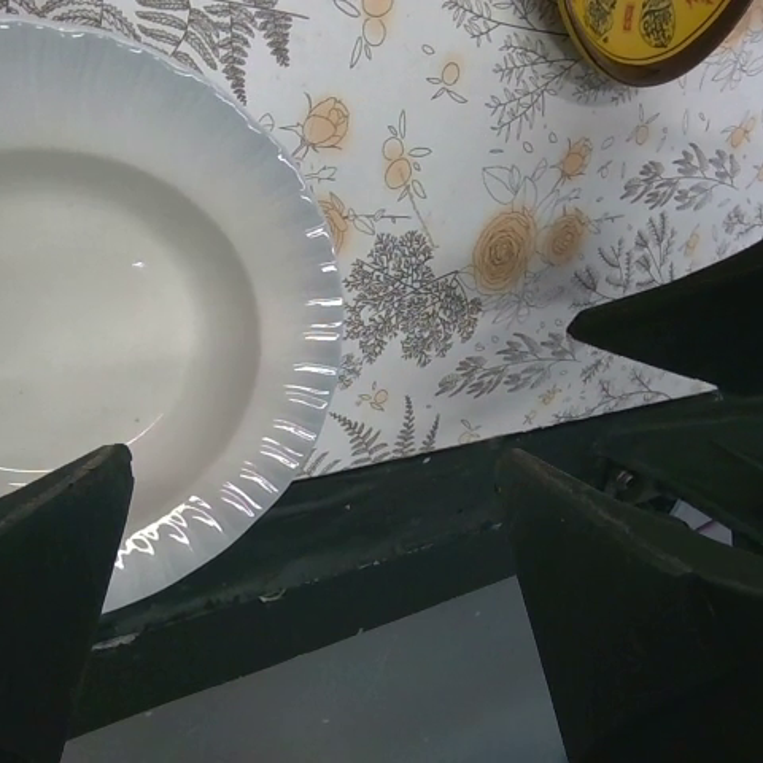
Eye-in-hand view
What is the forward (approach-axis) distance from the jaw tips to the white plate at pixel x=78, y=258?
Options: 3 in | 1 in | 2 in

3 in

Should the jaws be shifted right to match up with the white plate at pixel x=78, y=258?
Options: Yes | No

No

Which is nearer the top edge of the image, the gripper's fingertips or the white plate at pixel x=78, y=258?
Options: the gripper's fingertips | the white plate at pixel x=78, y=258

the white plate at pixel x=78, y=258

